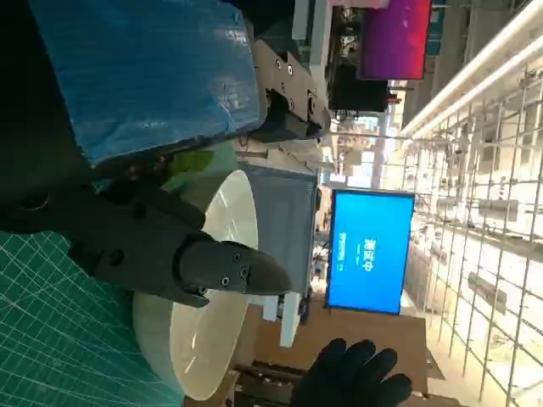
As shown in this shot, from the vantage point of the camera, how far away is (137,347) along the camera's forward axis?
0.292 metres

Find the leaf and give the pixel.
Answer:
(187, 160)

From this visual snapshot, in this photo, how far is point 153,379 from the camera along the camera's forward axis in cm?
32.5

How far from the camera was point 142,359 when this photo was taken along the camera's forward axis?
30.2 cm

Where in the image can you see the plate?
(211, 339)
